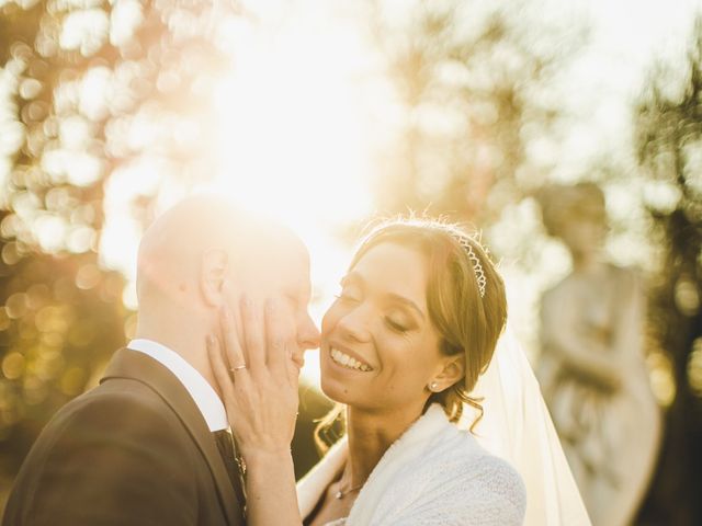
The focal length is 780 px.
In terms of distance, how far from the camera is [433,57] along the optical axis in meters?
15.3

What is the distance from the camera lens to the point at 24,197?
10.1 metres

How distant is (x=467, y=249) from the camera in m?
3.39

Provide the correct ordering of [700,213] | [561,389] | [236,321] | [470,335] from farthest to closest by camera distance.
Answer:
1. [700,213]
2. [561,389]
3. [470,335]
4. [236,321]

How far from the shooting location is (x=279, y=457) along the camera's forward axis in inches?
106

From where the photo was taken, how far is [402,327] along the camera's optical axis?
3221 millimetres

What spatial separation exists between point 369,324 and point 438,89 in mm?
12679

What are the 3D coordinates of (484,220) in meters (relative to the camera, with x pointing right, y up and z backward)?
(2.56, 0.81, -15.01)

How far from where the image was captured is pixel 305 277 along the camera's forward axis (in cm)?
274

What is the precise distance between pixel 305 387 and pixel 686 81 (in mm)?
8754

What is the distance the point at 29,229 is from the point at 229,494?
8.63 m

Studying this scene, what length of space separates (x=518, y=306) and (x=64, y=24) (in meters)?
7.98

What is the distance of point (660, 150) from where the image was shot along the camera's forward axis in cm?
1455

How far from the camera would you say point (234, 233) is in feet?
8.42

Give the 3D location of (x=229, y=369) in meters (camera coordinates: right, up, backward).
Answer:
(-0.40, -0.35, -2.59)

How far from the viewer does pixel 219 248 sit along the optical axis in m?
2.51

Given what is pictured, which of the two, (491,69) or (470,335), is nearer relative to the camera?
(470,335)

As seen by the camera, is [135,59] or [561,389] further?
[135,59]

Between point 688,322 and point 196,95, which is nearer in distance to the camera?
point 196,95

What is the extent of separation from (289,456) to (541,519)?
140cm

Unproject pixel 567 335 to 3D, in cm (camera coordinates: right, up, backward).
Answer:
(180, -61, -648)

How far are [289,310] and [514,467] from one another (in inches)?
49.4

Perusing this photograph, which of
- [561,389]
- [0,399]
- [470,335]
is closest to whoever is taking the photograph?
[470,335]
